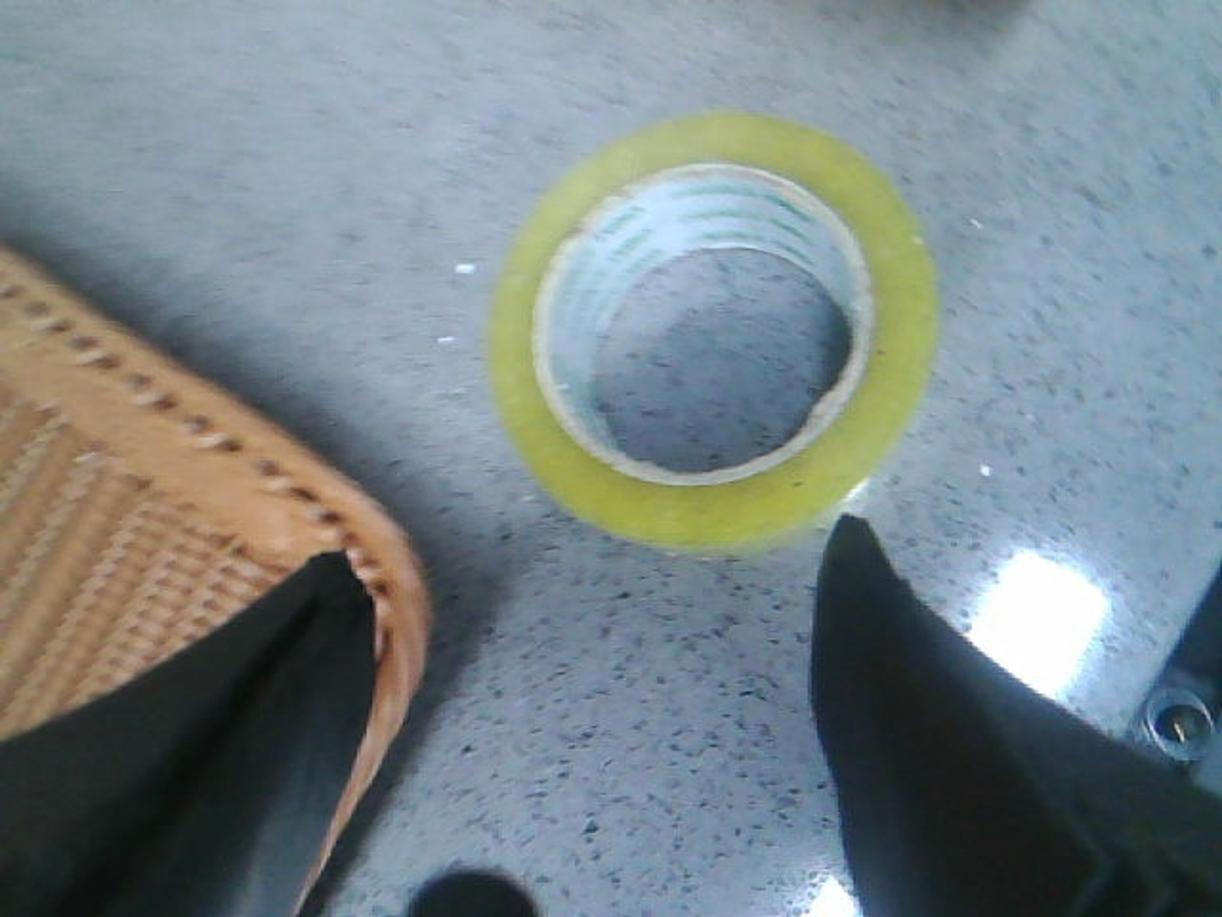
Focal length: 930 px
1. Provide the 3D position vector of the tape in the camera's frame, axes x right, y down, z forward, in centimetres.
(2.8, -5.9, 23.6)
